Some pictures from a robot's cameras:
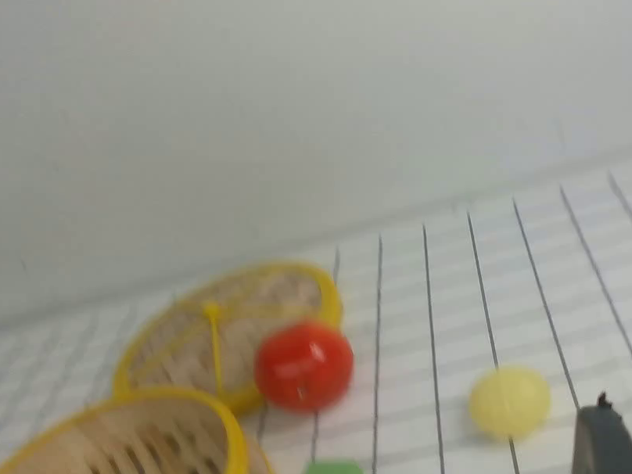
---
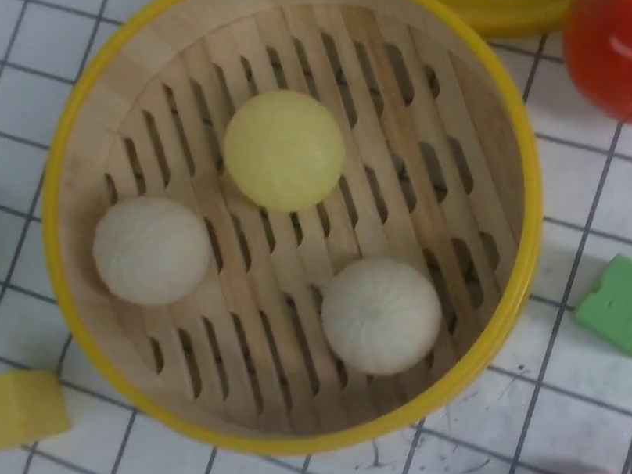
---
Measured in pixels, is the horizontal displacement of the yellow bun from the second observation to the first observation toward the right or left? right
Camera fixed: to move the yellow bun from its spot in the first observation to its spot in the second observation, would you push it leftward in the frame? yes
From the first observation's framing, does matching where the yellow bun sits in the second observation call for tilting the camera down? yes
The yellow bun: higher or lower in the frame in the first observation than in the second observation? lower
